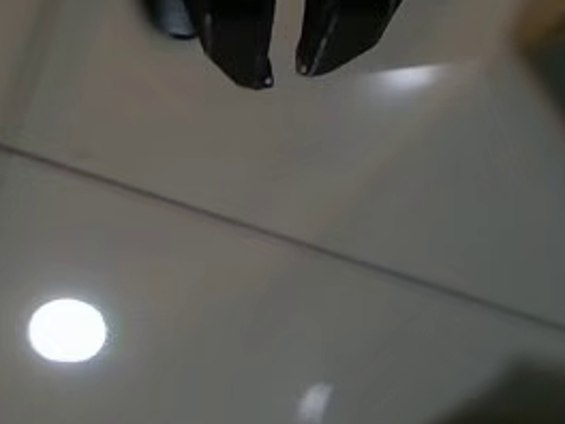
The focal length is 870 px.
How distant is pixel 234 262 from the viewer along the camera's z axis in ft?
2.370

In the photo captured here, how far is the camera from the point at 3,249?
647 mm

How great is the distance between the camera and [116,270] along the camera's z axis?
67.3cm

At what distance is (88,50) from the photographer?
666 millimetres

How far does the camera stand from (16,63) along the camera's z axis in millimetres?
651

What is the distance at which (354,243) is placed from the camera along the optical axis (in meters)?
0.777
